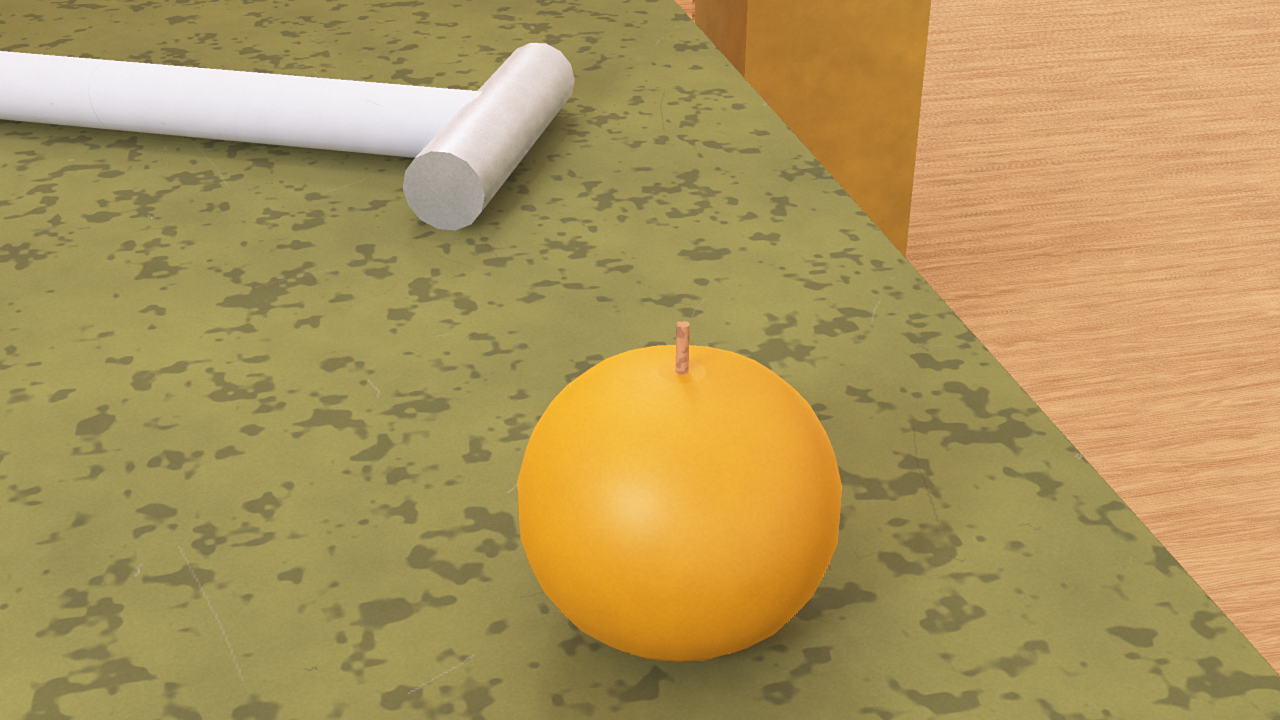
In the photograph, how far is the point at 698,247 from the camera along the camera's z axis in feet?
1.583

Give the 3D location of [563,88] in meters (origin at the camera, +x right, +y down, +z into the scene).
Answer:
(-0.028, -0.099, 0.564)

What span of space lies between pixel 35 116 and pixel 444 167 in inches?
6.98

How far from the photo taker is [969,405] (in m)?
0.401

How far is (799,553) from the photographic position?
28.8 centimetres

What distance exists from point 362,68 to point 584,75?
0.296ft

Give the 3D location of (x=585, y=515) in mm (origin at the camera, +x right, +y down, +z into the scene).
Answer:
(-10, 28, 284)

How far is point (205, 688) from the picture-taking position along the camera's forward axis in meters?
0.305

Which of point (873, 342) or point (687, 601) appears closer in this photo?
point (687, 601)

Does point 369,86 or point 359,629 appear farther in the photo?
point 369,86

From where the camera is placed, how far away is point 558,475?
0.949ft

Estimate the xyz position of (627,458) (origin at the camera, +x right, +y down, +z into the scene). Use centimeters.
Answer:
(-0.2, 1.8, 28.2)

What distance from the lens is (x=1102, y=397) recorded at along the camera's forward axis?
1.829 metres

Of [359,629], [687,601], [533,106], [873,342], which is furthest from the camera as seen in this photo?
[533,106]

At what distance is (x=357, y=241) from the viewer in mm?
485

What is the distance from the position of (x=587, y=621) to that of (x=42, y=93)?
0.358m

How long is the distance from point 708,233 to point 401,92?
0.398ft

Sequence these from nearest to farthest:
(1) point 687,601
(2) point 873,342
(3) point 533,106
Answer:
(1) point 687,601
(2) point 873,342
(3) point 533,106

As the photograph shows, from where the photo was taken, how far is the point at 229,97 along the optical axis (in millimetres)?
539

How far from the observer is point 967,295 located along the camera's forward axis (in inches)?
81.01

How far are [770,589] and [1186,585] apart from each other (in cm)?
10.6

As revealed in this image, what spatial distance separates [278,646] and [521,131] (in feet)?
0.807

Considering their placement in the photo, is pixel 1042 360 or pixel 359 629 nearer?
pixel 359 629
